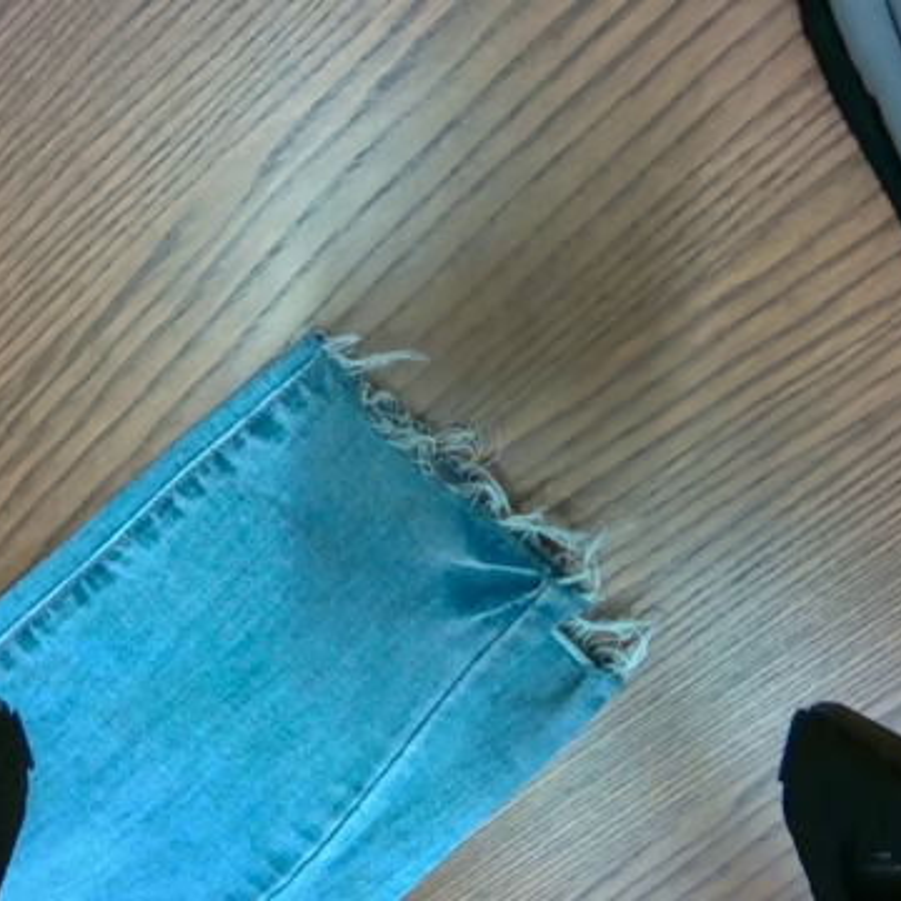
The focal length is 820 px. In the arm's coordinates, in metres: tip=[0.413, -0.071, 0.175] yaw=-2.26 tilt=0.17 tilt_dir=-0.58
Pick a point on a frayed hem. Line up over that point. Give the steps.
Frayed hem: at (451, 454)
Going straight down, the gripper lands at: (416, 410)
Error right in the image ~ 0.012 m
Error up in the image ~ -0.015 m
Image right, in the arm's axes = (cos(yaw), sin(yaw)) = (cos(-2.26), sin(-2.26)) = (-0.636, -0.772)
Image up, in the arm's axes = (-sin(yaw), cos(yaw)) = (0.772, -0.636)
Move = error right * image right + error up * image up = 0.012 * (-0.636, -0.772) + (-0.015) * (0.772, -0.636) = (-0.019, 0.000) m
Target = tip + move = (0.413, -0.071) + (-0.019, 0.000) = (0.394, -0.071) m
Distance to move = sqrt((-0.019)**2 + 0.000**2) = 0.019 m
Lined up already (within 0.02 m)? 0.019 < 0.02, so yes
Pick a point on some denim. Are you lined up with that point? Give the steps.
Denim: at (291, 671)
Going straight down, the gripper lands at: (416, 410)
Error right in the image ~ -0.045 m
Error up in the image ~ -0.097 m
Image right, in the arm's axes = (cos(yaw), sin(yaw)) = (cos(-2.26), sin(-2.26)) = (-0.636, -0.772)
Image up, in the arm's axes = (-sin(yaw), cos(yaw)) = (0.772, -0.636)
Move = error right * image right + error up * image up = -0.045 * (-0.636, -0.772) + (-0.097) * (0.772, -0.636) = (-0.046, 0.096) m
Target = tip + move = (0.413, -0.071) + (-0.046, 0.096) = (0.367, 0.025) m
Distance to move = sqrt((-0.046)**2 + 0.096**2) = 0.106 m
Lined up (within 0.02 m)? 0.106 >= 0.02, so no
